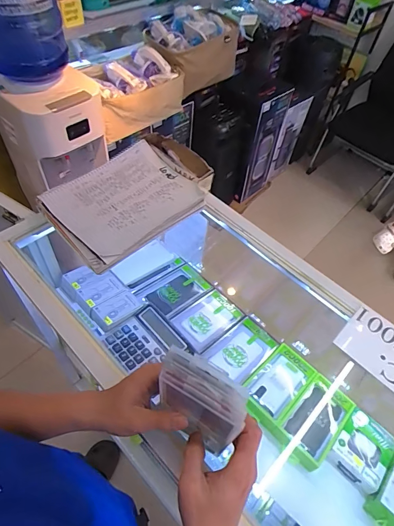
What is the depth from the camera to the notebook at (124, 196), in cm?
63.1
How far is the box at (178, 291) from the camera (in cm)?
86.5
